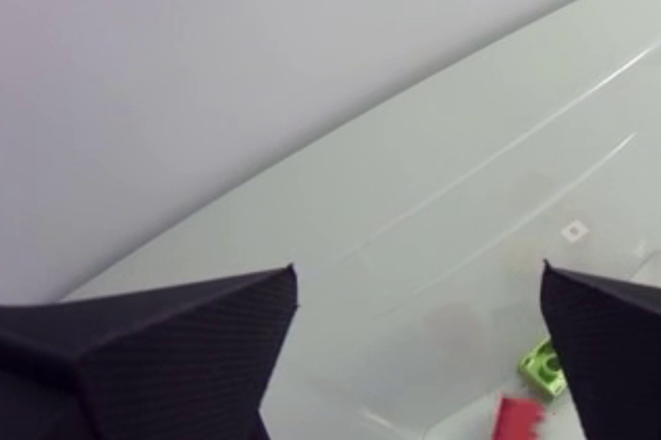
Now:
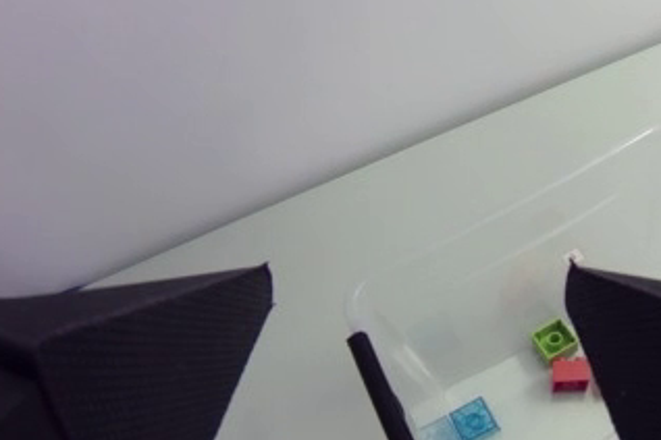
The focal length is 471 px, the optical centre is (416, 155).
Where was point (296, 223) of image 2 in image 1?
[223, 228]
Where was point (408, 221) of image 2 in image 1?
[355, 209]
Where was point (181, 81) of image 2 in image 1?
[65, 72]
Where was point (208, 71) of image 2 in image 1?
[93, 54]
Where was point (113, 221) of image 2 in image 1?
[26, 250]
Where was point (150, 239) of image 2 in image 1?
[71, 267]
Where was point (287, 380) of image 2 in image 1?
hidden
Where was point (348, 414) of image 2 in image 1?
out of view
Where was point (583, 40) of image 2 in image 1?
out of view
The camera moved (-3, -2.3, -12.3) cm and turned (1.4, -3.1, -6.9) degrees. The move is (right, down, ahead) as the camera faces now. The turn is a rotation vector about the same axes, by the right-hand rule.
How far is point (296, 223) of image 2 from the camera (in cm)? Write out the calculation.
Same point in image 1: (223, 228)
Lens distortion: too large to triangulate
Depth by eye ≈ 59.8 cm
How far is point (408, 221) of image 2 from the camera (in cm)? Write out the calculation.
Same point in image 1: (355, 209)
Lens distortion: small
With the camera's turn undone = (355, 209) rotated by (-1.4, 3.1, 6.9) degrees = (374, 214)
Shift in x = 374 − 408 = -34 px
Pixels from centre = 374 − 416 = -42 px
Depth = (focal length × move right − pixels from centre × move ahead) / shift = (471 × (-3) − (-42) × (-12.3)) / (-34) = (-1413 − 516.6) / (-34) = -1929.6 / (-34) = 56.8 cm
